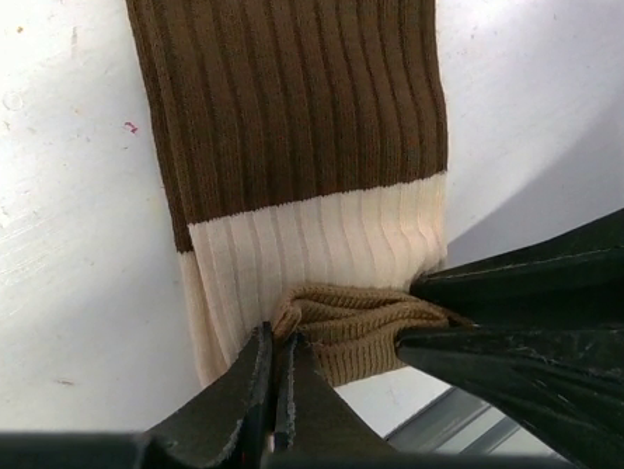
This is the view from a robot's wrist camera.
Along the camera's viewing axis, the spot at (x=76, y=104) is 12.5 centimetres out.
The spot at (x=248, y=381) sits 10.2 centimetres from the camera.
From the lens, the spot at (x=269, y=108) is about 14.1 centimetres away.
Straight-line distance, the spot at (x=248, y=381) to the spot at (x=76, y=104): 7.4 centimetres.
Along the camera's viewing axis, the spot at (x=166, y=32) is 13.0 centimetres out.
The distance between the lens and the spot at (x=56, y=73) is 12.3 centimetres.
The range from the camera to the spot at (x=502, y=355) is 12.9 centimetres.
The distance between the lens and the spot at (x=173, y=45) is 13.1 centimetres.
